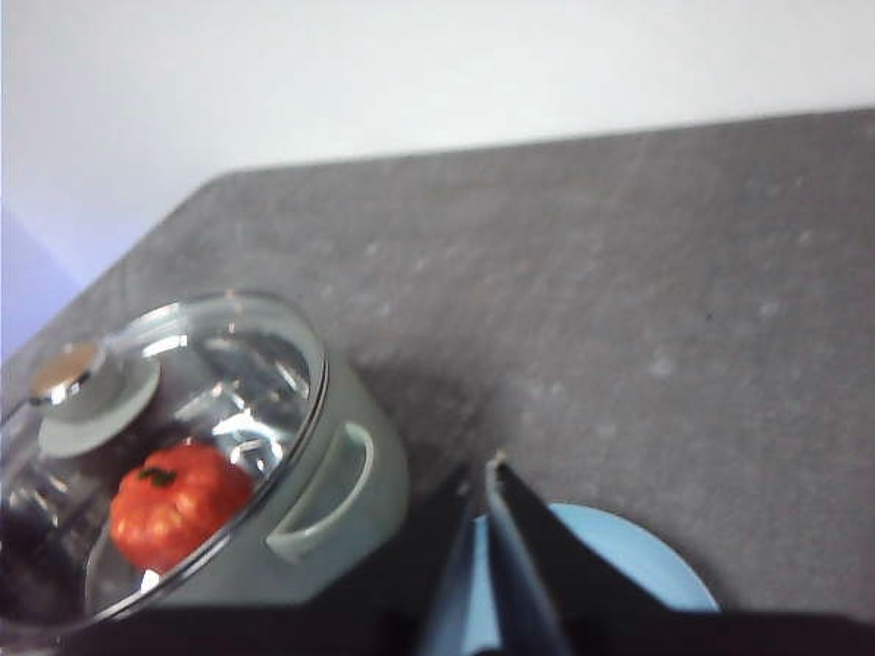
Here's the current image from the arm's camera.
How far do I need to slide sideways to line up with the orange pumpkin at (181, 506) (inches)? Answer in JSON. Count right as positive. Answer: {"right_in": -6.4}
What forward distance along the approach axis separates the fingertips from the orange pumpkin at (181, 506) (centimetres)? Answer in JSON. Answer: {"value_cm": 19.2}
